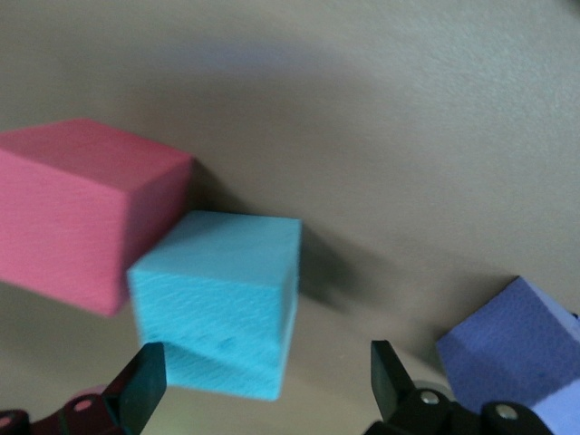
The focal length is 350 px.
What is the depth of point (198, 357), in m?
0.14
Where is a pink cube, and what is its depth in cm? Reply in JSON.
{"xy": [91, 190], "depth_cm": 12.0}
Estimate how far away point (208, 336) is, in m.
0.14
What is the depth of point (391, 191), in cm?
16.4
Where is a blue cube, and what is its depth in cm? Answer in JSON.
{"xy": [214, 290], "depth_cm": 12.7}
